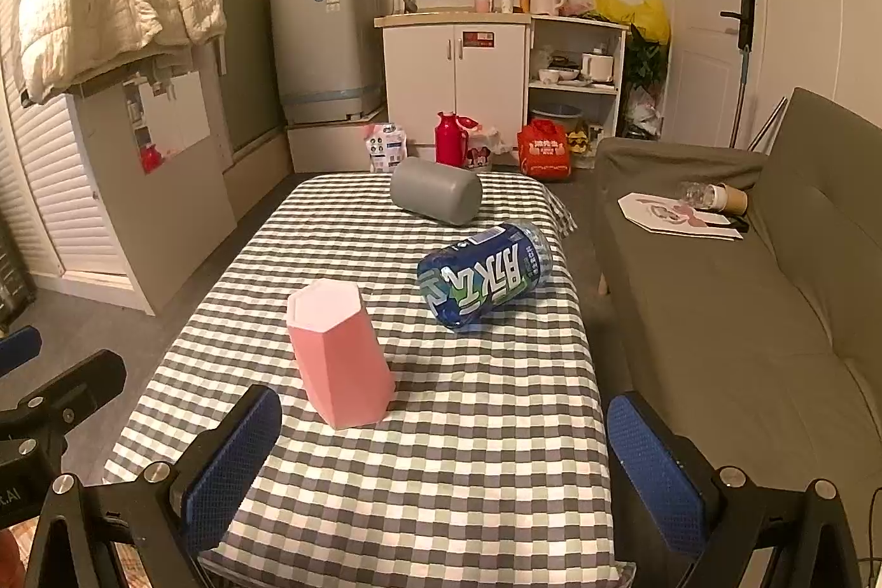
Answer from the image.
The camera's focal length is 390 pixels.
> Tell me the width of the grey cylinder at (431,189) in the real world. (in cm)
7 cm
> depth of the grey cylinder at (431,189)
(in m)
0.47 m
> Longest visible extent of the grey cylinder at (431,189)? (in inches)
5 in
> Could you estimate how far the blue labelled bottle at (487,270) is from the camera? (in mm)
322 mm
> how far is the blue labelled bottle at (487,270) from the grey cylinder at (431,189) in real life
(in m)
0.18 m
